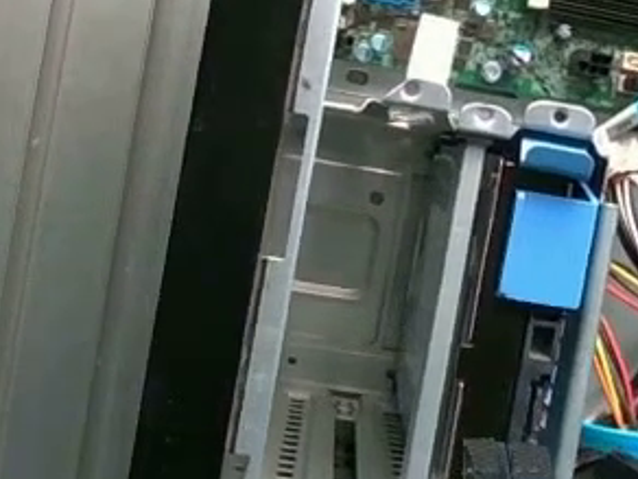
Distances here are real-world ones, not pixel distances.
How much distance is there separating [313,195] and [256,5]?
17.9 centimetres

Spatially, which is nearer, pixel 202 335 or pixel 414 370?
pixel 202 335

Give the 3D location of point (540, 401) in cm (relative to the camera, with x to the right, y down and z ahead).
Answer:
(5.4, 4.0, 21.2)

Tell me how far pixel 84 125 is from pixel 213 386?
20.0cm

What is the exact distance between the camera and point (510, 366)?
210 mm

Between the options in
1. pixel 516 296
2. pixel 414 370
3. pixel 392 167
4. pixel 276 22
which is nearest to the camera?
pixel 276 22

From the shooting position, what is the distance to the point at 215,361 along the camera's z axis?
19.1cm

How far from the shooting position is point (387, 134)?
1.149ft

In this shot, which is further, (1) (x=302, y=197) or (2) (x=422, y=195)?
(2) (x=422, y=195)

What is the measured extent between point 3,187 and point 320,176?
0.13 metres

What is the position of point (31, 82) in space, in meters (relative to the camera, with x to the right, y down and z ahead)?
(-0.114, -0.064, 0.360)

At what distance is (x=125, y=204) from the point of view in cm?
36.6

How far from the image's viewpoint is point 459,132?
0.20m

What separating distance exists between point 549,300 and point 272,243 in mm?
67

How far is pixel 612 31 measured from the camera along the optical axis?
1.071 feet

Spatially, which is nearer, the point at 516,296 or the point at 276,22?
the point at 276,22

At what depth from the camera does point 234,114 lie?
184mm

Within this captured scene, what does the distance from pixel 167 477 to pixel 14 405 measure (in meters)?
0.20

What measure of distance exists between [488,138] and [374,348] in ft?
0.58

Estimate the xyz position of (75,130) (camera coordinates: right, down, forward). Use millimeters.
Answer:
(-97, -45, 362)

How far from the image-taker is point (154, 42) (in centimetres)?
35.7

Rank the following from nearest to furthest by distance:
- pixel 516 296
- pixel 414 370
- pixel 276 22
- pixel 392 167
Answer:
pixel 276 22 → pixel 516 296 → pixel 414 370 → pixel 392 167

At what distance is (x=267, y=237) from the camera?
193 mm
